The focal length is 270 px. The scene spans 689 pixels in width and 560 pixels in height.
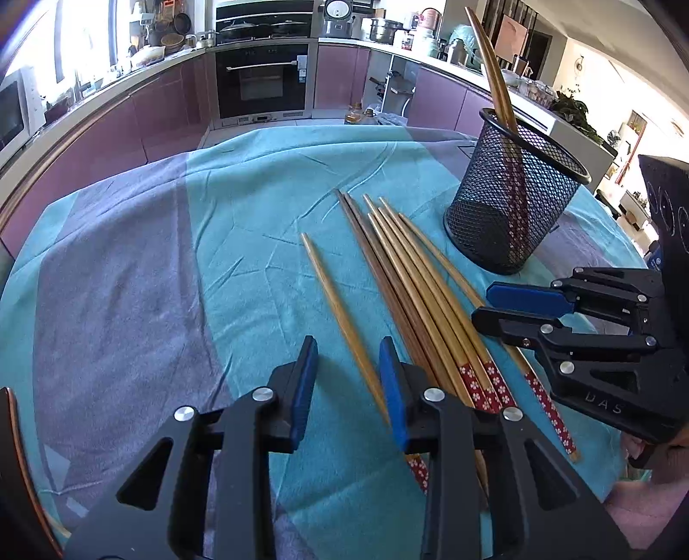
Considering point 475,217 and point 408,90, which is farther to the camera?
point 408,90

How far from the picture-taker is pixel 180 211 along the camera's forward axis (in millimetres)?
170

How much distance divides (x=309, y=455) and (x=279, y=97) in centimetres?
246.4

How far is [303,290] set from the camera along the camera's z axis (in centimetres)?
15.0

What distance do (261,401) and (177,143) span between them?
1579mm

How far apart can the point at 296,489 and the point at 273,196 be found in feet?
0.64

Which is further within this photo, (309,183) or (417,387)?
(309,183)

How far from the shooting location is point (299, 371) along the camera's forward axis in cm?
9.2

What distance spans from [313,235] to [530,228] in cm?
15.0

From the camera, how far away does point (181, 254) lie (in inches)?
5.97

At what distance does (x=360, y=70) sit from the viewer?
5.658ft

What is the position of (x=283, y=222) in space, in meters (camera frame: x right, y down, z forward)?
(-0.045, -0.040, 0.180)

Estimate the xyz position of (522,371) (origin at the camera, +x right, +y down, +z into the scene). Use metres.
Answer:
(0.108, 0.057, 0.131)

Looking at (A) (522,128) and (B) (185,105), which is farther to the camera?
(B) (185,105)

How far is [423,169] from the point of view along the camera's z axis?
9.86 inches

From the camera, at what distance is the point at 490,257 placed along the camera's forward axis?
0.17 meters

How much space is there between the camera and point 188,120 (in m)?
1.26

